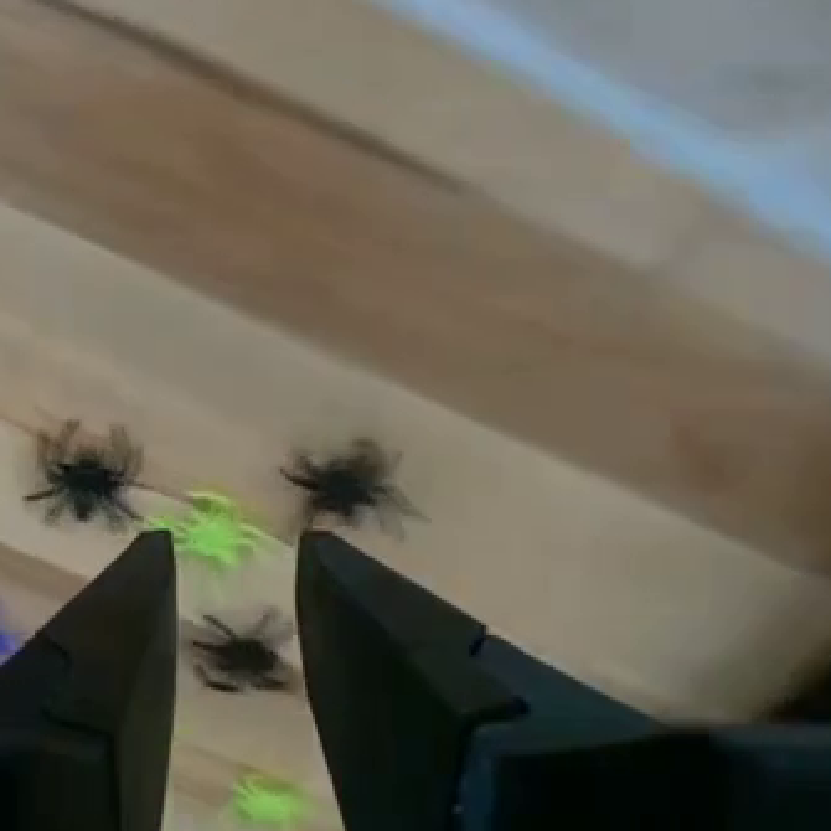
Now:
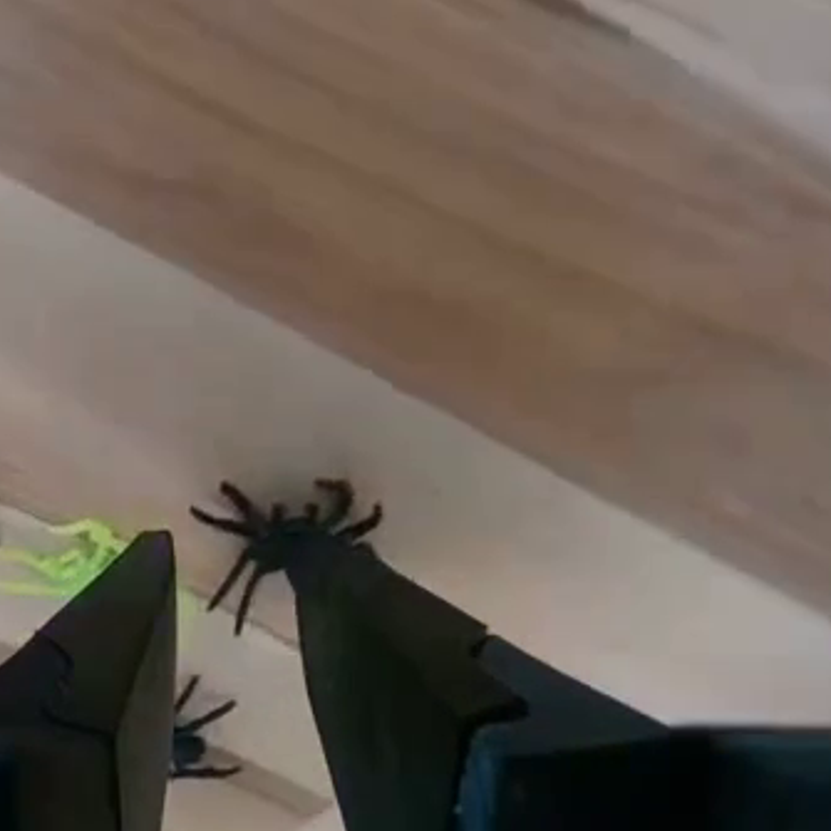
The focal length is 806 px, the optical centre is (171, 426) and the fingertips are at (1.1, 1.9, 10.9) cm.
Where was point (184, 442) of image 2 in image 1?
[270, 426]
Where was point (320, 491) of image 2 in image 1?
[357, 448]
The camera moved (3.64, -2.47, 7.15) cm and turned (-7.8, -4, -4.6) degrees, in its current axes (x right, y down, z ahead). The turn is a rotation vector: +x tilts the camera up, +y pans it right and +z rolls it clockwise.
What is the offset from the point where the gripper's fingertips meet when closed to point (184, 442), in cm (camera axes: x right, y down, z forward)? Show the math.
Same point in image 1: (270, 426)
Lens distortion: small
Corrected for the turn = (270, 426) rotated by (7.8, 4, 4.6) degrees = (333, 325)
Parallax in x = 333 − 184 = 149 px
Pixels from centre = 333 − 171 = 162 px
Depth = (focal length × move right − pixels from centre × move ahead) ÷ parallax = (806 × 3.64 − 162 × 7.15) ÷ 149 = (2933.84 − 1158.3) ÷ 149 = 1775.54 ÷ 149 = 11.9 cm
Right of the camera = (x − centre x) × depth ÷ focal length = (184 − 171) × 11.9 ÷ 806 = 0.2 cm
Down from the camera = (y − centre y) × depth ÷ focal length = (442 − 426) × 11.9 ÷ 806 = 0.2 cm
From the fingertips = (right, down, depth) − fingertips = (0.2, 0.2, 11.9) − (1.1, 1.9, 10.9) = (-0.9, -1.7, 1.0) cm
Would closing now pinch that exact spot? maybe
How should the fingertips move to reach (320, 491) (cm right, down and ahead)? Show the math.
Same point in image 1: (357, 448)
Lens distortion: small
Corrected for the turn = (357, 448) rotated by (7.8, 4, 4.6) degrees = (420, 355)
Parallax in y = 355 − 491 = -136 px
Pixels from centre = 355 − 426 = -71 px
Depth = (focal length × move down − pixels from centre × move ahead) ÷ parallax = (806 × (-2.47) − (-71) × 7.15) ÷ (-136) = (-1990.82 − (-507.65)) ÷ (-136) = -1483.17 ÷ (-136) = 10.9 cm
Right of the camera = (x − centre x) × depth ÷ focal length = (320 − 171) × 10.9 ÷ 806 = 2.0 cm
Down from the camera = (y − centre y) × depth ÷ focal length = (491 − 426) × 10.9 ÷ 806 = 0.9 cm
From the fingertips = (right, down, depth) − fingertips = (2.0, 0.9, 10.9) − (1.1, 1.9, 10.9) = (0.9, -1.0, 0.0) cm
Would closing now pinch that exact spot? yes
